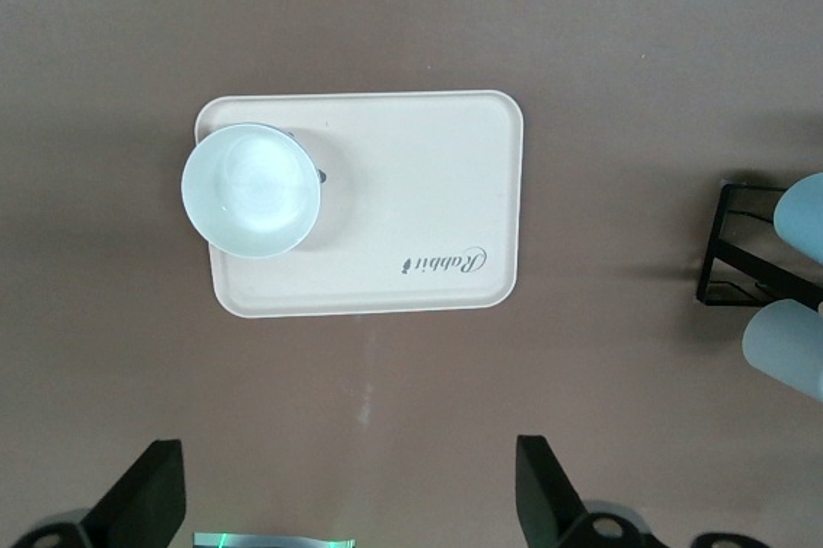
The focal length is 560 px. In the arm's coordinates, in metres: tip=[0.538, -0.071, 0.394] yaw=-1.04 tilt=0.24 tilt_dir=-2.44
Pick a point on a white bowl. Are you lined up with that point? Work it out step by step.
White bowl: at (249, 181)
Where the gripper would land: (359, 169)
Offset right in the picture ≈ -0.103 m
Offset up in the picture ≈ -0.006 m
Picture right, in the arm's axes = (cos(yaw), sin(yaw)) = (cos(-1.04), sin(-1.04)) = (0.506, -0.862)
Picture up, in the arm's axes = (-sin(yaw), cos(yaw)) = (0.862, 0.506)
Move = offset right × picture right + offset up × picture up = -0.103 × (0.506, -0.862) + (-0.006) × (0.862, 0.506) = (-0.057, 0.086) m
Goal = tip + move = (0.538, -0.071) + (-0.057, 0.086) = (0.481, 0.015) m
Distance to move = √((-0.057)² + 0.086²) = 0.103 m
Lined up (within 0.02 m)? 0.103 ≥ 0.02, so no
